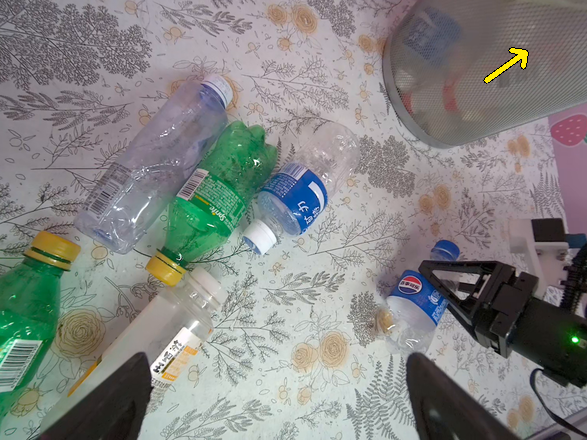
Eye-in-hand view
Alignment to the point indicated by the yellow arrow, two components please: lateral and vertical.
26.5 cm to the right; 11.0 cm up
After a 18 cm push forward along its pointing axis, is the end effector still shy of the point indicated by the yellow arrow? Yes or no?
Yes
